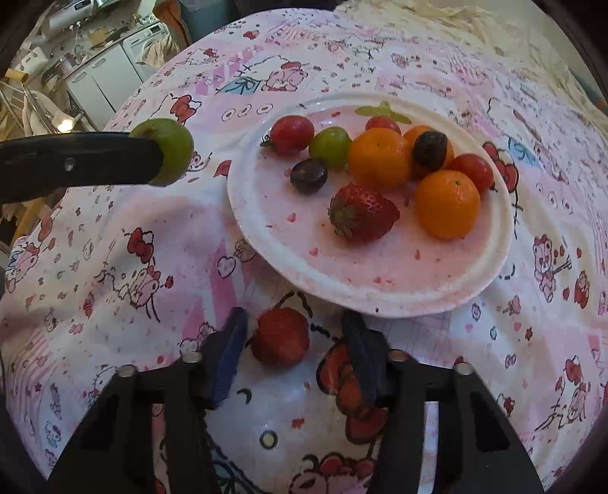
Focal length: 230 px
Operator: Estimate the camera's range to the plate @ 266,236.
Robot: 12.0 cm.
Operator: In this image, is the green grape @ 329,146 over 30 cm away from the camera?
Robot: No.
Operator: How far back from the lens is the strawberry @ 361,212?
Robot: 11.6 cm.
